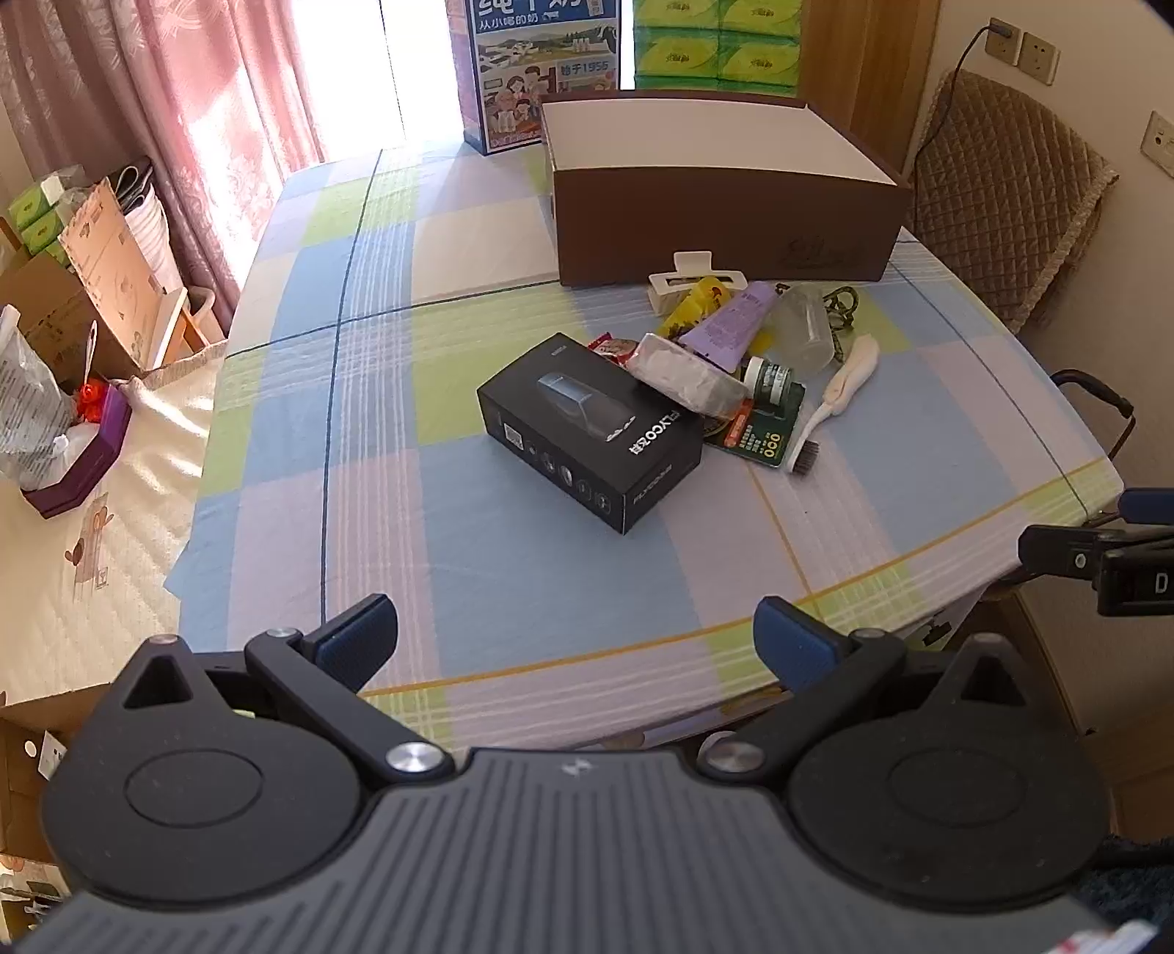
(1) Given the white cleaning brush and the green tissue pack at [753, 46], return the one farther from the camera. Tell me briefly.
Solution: Probably the green tissue pack.
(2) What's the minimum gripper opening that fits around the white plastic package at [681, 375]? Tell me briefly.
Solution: 3.0 centimetres wide.
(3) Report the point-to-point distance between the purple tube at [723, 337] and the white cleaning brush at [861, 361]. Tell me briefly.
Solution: Estimated: 12.9 centimetres.
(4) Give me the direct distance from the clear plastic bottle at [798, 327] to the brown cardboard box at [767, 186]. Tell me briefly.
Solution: roughly 13.3 centimetres
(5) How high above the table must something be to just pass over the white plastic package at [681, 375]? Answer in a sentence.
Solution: Its top is 7.6 centimetres up.
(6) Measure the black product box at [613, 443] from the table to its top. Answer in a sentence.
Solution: It's 4.5 centimetres tall.
